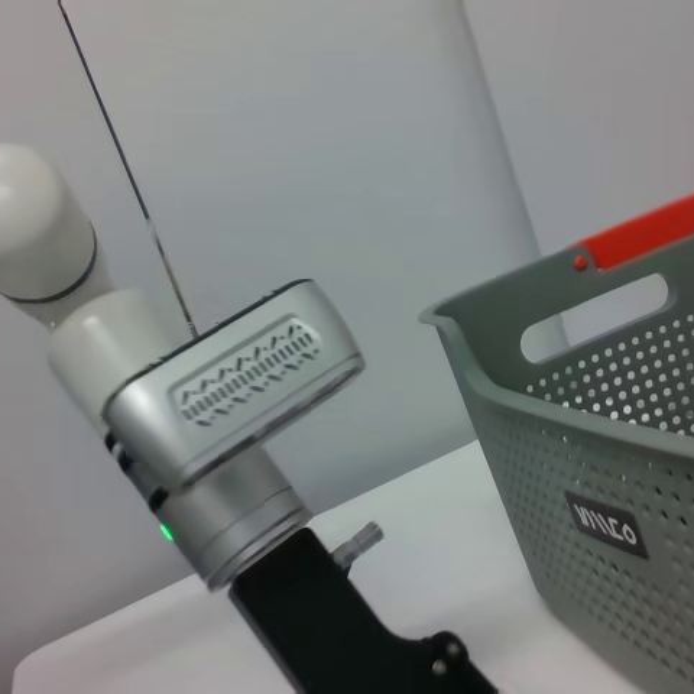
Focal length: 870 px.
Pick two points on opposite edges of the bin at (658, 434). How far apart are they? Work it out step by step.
Real size ≈ 26.1 cm
Opposite edges: (597, 236), (597, 652)
Apparent size = 652 − 236 = 416 px
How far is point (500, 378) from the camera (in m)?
0.557
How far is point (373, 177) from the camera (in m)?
0.846
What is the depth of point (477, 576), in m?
0.604
